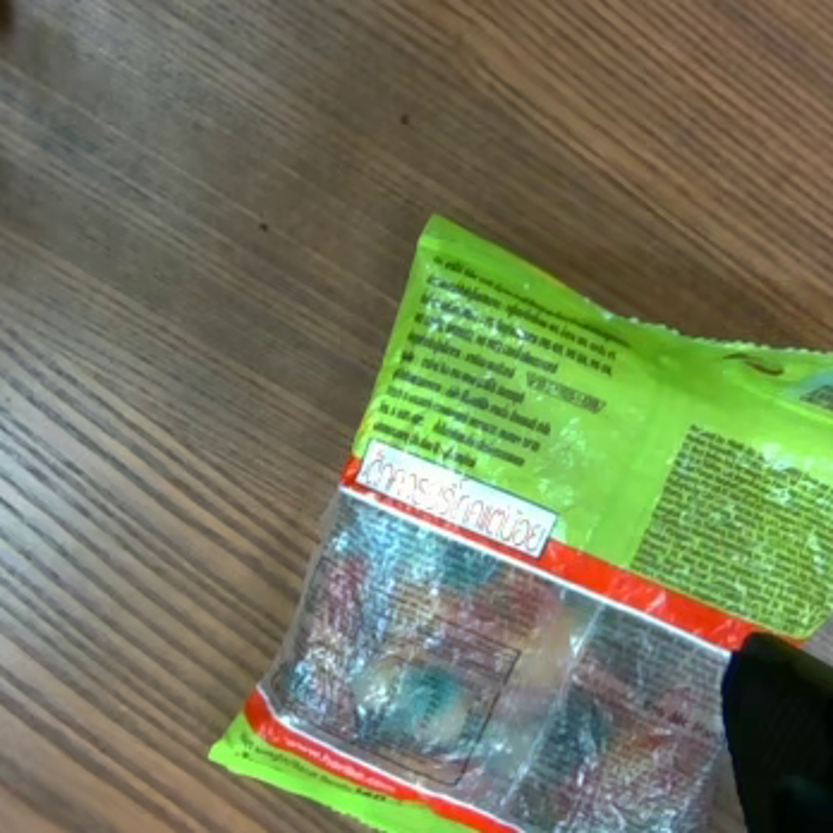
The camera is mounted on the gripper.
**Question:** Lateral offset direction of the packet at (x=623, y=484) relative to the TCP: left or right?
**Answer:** Right for the packet at (x=623, y=484).

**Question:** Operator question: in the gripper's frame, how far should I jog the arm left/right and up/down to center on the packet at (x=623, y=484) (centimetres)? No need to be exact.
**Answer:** It's 7 centimetres right and 3 centimetres down in the gripper's frame.

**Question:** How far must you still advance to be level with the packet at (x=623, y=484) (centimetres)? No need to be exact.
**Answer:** About 9 centimetres, forward only.

